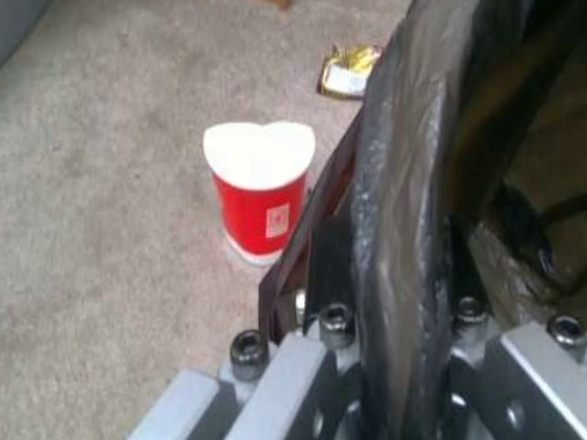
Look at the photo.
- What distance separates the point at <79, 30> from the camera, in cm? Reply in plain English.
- Along the camera's viewing axis, the point at <79, 30> is 79.1 centimetres out.
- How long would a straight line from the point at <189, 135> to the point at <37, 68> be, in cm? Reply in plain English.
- The point at <37, 68> lies at a distance from the point at <189, 135> of about 25.8 centimetres.
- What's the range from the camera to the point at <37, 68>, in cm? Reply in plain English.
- Looking through the camera, the point at <37, 68> is about 73.3 centimetres away.
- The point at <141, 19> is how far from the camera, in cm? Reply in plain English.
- The point at <141, 19> has a depth from the camera of 82.6 centimetres.
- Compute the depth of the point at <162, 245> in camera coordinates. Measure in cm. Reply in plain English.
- The point at <162, 245> appears at a camera distance of 58.4 centimetres.
